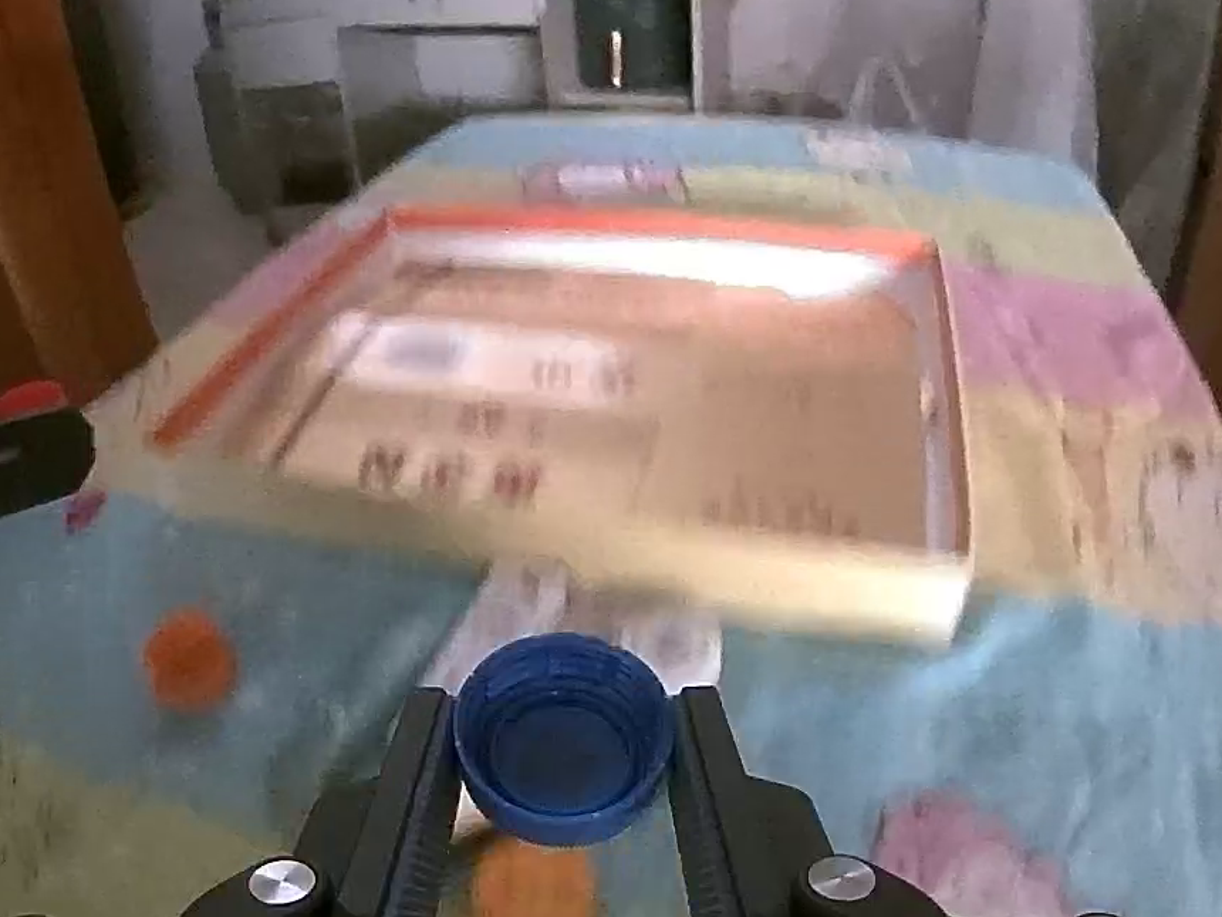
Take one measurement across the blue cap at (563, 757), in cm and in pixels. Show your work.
Actual size ≈ 3.0 cm
Opposite edges: (563, 634), (563, 845)
Size in pixels = 845 - 634 = 211 px
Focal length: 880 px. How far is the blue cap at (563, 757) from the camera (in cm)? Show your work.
Distance = focal length * actual size / size in pixels = 880 * 3.0 / 211 = 12.5 cm
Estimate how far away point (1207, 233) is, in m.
0.910
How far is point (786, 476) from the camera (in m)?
0.314
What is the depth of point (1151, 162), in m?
1.247
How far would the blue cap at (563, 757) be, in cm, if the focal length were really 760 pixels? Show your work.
Distance = focal length * actual size / size in pixels = 760 * 3.0 / 211 = 10.8 cm
